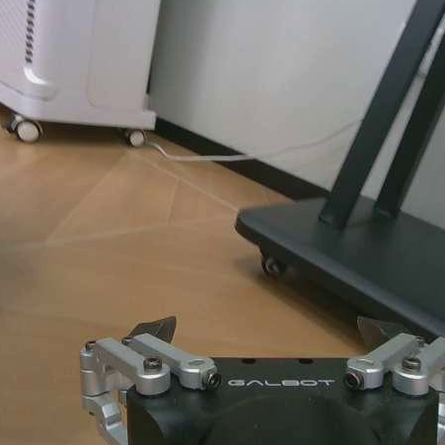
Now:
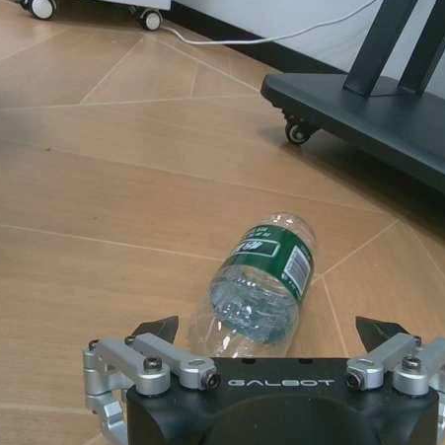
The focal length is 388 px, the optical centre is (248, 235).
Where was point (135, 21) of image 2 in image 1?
[120, 138]
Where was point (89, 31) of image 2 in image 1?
[73, 151]
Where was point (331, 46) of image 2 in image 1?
[308, 165]
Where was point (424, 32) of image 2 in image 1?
[395, 161]
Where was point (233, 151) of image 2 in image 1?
[204, 291]
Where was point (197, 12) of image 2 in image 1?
[182, 129]
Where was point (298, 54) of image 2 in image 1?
[277, 171]
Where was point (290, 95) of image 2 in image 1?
[264, 232]
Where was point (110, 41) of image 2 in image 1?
[92, 162]
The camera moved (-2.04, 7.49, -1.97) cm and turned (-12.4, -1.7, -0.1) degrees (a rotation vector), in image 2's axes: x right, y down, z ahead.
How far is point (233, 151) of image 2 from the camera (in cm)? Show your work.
In image 1: (204, 291)
Lens distortion: small
Corrected for the turn = (204, 291) rotated by (12.4, 1.7, 0.1) degrees = (216, 206)
Disparity in y = 206 - 151 = 55 px
Pixels from centre = 206 - 235 = -29 px
Depth = (focal length · move down - pixels from centre · move ahead) / disparity = (388 · 7.49 - (-29) · (-1.97)) / 55 = (2906.12 - 57.13) / 55 = 2848.99 / 55 = 51.8 cm
